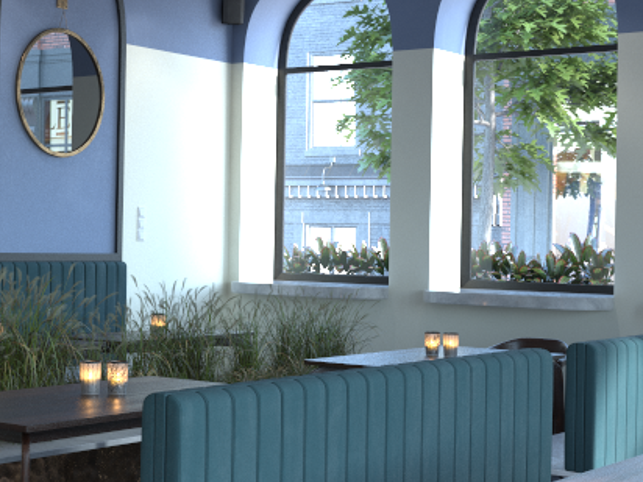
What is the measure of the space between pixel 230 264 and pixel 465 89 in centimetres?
221

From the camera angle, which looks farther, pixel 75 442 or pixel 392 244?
pixel 392 244

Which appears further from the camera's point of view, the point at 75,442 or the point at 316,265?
the point at 316,265

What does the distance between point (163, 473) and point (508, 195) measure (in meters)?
6.99

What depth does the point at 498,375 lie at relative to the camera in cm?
475

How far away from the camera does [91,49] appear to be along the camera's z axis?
9272 millimetres

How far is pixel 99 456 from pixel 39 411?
136cm

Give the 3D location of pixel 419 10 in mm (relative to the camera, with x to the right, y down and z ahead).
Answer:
(675, -1622, 9861)

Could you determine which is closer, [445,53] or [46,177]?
[46,177]

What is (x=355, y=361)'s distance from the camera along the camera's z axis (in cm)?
666

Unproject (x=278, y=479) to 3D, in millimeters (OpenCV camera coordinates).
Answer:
(-114, 623, 3636)

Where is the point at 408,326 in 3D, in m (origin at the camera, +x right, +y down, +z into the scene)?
(0.60, 0.60, 9.88)

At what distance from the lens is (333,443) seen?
12.7ft

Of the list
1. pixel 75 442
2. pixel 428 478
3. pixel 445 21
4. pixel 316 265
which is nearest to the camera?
pixel 428 478

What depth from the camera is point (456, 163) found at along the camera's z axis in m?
10.1

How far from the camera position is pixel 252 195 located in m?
10.8

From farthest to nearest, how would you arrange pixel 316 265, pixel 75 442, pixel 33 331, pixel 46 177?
pixel 316 265 → pixel 46 177 → pixel 33 331 → pixel 75 442

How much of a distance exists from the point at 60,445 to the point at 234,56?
564cm

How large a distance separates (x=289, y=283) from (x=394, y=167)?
3.97 feet

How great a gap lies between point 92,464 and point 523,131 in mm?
5180

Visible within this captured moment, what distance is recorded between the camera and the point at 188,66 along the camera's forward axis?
1024 centimetres

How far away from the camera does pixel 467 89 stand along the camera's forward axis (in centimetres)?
1019

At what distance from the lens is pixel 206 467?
338 cm
